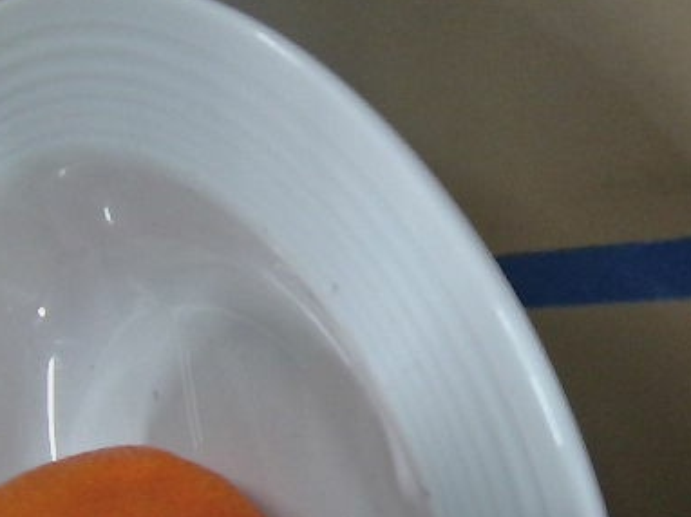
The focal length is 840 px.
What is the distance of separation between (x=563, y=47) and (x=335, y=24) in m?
0.047

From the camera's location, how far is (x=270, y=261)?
0.482 feet

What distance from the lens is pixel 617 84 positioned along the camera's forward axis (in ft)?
0.435

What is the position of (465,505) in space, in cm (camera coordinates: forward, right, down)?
(11.6, 1.7, 3.5)

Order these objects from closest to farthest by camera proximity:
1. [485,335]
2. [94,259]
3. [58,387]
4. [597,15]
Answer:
[485,335], [597,15], [94,259], [58,387]

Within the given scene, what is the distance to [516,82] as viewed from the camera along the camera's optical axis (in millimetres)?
142

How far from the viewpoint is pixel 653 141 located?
0.426 feet

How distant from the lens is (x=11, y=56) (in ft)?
0.558

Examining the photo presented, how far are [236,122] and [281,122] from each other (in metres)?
0.011

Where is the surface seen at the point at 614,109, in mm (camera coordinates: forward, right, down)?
(133, 42, -24)

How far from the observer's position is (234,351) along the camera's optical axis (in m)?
0.176

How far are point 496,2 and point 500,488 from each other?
81 millimetres

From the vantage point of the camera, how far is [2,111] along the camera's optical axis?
0.580 ft

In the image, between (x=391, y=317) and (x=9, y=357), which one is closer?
(x=391, y=317)

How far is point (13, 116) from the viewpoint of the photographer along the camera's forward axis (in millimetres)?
176

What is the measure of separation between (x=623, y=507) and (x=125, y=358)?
116 mm

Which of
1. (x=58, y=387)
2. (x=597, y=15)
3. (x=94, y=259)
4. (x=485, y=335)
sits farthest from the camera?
(x=58, y=387)

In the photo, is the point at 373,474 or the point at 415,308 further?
the point at 373,474

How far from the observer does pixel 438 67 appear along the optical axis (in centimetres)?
15.1

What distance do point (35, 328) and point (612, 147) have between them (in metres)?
0.139

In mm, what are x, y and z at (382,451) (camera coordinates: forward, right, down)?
(151, 7, 35)

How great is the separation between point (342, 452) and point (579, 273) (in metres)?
0.057

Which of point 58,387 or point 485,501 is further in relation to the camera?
point 58,387
